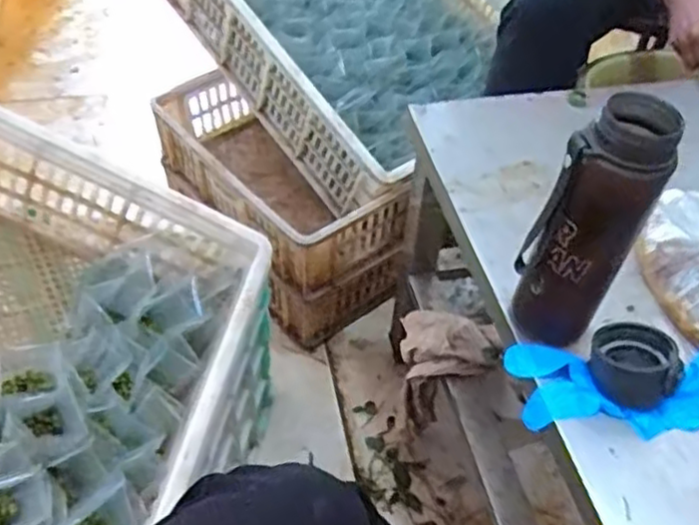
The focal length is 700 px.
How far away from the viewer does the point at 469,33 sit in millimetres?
1149

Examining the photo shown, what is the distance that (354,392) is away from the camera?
104.2 centimetres

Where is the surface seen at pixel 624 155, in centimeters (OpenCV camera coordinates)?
(17.1, -6.7, 43.4)

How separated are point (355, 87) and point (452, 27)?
235 mm

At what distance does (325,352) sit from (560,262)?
2.021 ft

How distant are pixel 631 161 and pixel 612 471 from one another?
215mm

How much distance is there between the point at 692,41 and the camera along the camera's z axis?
96.1cm

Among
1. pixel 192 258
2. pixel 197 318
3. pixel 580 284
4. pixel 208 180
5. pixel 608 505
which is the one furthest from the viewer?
pixel 208 180

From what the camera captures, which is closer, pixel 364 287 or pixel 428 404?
pixel 428 404

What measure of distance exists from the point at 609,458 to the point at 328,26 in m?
0.82

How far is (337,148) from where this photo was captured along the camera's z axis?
3.267 feet

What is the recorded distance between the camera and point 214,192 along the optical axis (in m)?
1.06

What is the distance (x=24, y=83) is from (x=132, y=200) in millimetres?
945

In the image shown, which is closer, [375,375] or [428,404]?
[428,404]

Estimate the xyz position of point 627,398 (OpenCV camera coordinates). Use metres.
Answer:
(0.207, 0.101, 0.521)

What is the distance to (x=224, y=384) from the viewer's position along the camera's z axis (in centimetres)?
69.1

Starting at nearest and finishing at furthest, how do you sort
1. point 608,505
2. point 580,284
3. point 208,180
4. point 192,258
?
point 608,505, point 580,284, point 192,258, point 208,180

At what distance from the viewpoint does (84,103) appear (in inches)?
57.76

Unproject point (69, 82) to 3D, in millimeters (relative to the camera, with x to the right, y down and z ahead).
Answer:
(-626, -402, 1565)

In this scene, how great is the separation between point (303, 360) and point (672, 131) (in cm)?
71.9

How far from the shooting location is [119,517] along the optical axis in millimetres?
605

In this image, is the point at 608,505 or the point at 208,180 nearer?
the point at 608,505

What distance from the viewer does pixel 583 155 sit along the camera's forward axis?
0.44 meters
